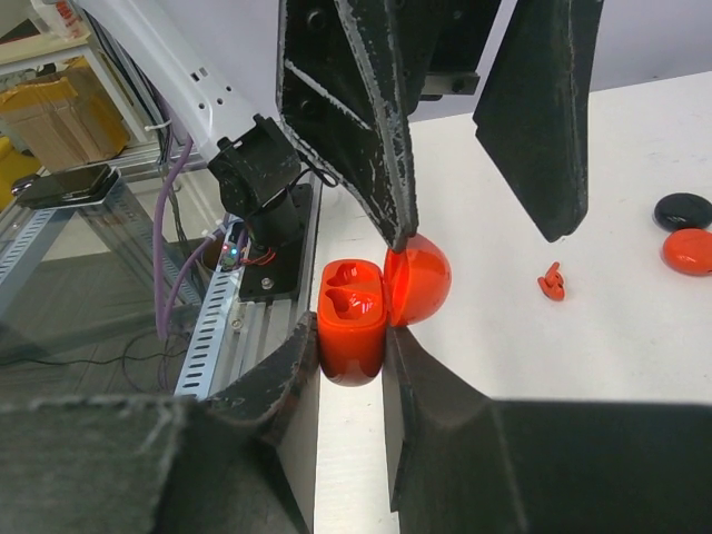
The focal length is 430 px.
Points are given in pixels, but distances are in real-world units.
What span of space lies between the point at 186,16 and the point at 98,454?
74.8 cm

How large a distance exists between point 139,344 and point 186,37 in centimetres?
61.2

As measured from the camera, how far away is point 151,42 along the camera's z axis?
0.387 meters

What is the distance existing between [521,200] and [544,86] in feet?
0.130

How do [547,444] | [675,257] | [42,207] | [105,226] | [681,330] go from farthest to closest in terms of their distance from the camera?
1. [105,226]
2. [42,207]
3. [675,257]
4. [681,330]
5. [547,444]

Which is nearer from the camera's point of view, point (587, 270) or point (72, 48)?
point (587, 270)

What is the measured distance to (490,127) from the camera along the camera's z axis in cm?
17.3

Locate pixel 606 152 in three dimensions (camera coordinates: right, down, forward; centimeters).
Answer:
(30.7, -14.4, 52.8)

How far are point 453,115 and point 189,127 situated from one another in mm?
450

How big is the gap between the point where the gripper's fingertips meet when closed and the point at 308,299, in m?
0.329

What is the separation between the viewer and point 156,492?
30mm

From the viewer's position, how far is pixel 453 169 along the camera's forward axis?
56.6cm

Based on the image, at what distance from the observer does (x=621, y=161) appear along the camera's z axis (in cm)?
51.3

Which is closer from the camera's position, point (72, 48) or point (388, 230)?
point (388, 230)

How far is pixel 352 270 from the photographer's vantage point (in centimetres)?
14.3

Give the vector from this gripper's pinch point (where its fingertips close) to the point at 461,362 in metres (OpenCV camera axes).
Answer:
(0.093, 0.064, 0.232)

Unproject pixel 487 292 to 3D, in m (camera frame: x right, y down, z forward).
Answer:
(0.128, 0.022, 0.425)

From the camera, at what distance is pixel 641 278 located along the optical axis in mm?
401

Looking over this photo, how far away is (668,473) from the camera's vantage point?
0.031m

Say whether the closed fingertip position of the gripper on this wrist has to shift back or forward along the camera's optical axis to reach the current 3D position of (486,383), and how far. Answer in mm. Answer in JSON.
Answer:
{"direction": "forward", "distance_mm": 214}

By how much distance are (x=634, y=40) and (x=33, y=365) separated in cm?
111.0

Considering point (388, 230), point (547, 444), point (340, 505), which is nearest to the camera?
point (547, 444)

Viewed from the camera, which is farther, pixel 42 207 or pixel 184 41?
pixel 42 207

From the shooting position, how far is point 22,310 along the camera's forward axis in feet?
2.480

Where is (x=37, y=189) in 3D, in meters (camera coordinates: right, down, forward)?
(-0.548, -0.137, 0.732)

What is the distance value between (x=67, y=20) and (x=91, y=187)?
4.328 feet

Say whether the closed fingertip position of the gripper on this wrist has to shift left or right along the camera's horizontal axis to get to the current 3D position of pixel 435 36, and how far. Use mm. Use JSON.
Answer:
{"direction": "right", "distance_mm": 30}
